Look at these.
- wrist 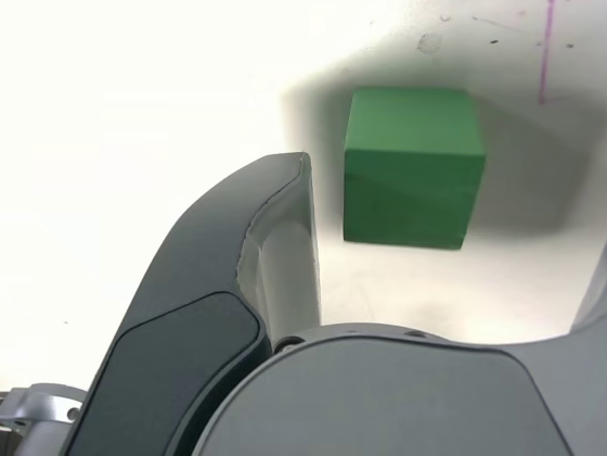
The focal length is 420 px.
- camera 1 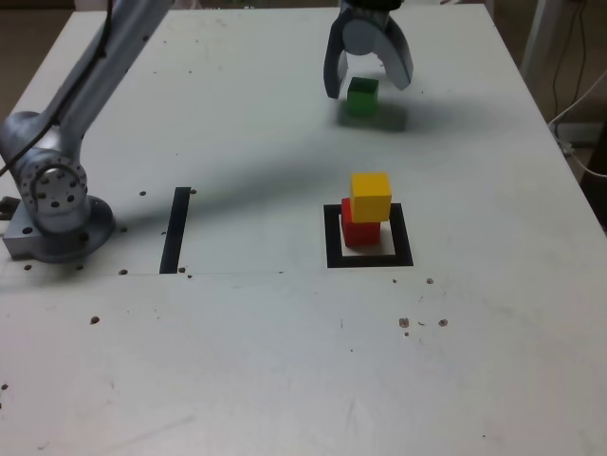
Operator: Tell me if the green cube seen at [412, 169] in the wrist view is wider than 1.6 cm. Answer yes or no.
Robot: yes
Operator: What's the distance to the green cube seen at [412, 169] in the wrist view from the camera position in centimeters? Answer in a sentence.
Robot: I'd say 12.0 cm.
